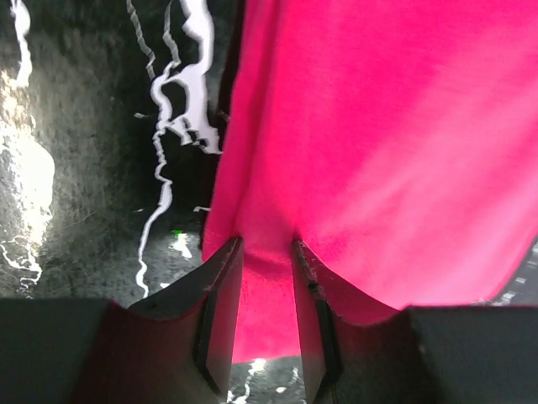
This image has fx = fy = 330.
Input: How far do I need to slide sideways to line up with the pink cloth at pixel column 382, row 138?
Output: 5.2 cm right
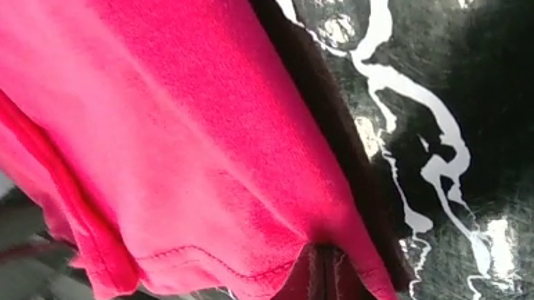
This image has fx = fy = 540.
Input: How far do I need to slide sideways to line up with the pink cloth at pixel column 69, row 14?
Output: 5.7 cm left
